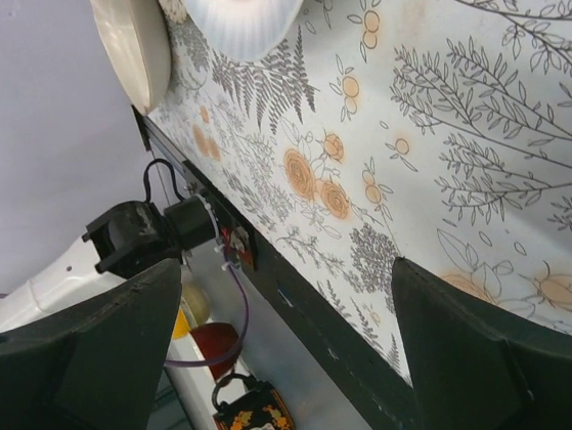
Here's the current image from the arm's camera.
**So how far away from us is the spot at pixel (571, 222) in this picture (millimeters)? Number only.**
139

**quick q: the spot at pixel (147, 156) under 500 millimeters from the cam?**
no

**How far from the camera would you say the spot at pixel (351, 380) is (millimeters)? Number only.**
373

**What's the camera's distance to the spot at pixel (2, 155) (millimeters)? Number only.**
642

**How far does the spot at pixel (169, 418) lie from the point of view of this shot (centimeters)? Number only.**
223.1

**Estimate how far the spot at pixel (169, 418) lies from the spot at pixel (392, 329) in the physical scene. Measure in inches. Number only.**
92.1

